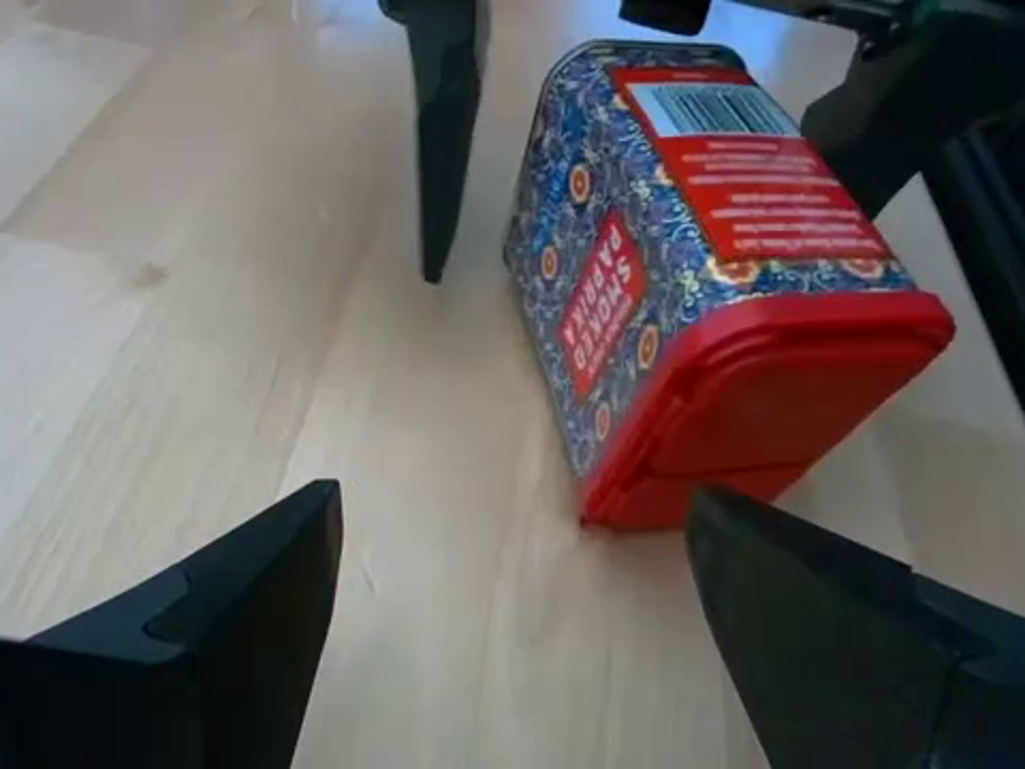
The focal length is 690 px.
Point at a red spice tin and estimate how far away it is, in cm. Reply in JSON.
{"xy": [705, 255], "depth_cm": 10.7}
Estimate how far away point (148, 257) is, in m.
0.181
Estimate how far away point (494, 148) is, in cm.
22.9
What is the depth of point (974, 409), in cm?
18.7
